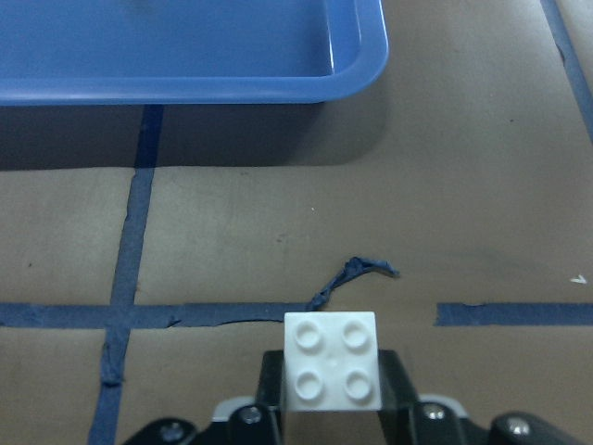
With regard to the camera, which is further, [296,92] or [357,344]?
[296,92]

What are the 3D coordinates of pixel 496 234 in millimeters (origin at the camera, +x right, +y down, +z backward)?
(93, 7, -204)

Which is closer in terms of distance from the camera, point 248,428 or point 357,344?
point 248,428

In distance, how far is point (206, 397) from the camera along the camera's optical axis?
16.7 centimetres

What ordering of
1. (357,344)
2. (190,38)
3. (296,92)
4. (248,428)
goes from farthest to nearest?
(190,38), (296,92), (357,344), (248,428)

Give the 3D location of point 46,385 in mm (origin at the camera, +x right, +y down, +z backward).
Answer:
(-101, 65, -168)

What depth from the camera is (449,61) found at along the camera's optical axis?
251 mm

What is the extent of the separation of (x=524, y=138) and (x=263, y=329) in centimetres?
17.0

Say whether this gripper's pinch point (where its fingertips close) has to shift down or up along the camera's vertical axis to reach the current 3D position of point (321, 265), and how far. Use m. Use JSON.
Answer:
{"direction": "up", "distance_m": 0.039}

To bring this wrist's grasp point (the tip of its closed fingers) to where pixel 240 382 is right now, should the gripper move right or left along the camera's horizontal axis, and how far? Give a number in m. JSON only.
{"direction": "left", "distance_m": 0.035}

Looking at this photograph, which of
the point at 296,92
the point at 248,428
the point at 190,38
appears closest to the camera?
the point at 248,428

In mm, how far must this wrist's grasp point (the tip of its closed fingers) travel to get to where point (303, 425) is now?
22

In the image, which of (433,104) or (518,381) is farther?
(433,104)

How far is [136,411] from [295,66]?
7.39 inches

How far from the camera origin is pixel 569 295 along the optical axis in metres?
0.193

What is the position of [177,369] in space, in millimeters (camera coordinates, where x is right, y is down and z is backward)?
(-50, 60, -171)

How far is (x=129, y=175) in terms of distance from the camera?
209 millimetres

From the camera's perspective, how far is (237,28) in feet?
0.831

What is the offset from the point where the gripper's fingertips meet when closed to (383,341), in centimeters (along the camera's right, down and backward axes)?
(2.3, -0.8, -2.2)

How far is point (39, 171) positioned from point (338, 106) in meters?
0.155

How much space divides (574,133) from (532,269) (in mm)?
88

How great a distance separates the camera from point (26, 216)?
19.8 centimetres

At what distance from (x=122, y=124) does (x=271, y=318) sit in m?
0.127

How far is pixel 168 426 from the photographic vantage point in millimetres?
107

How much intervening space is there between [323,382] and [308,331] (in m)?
0.017

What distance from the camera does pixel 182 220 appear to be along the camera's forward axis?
201 mm

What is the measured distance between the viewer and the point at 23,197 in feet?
0.662
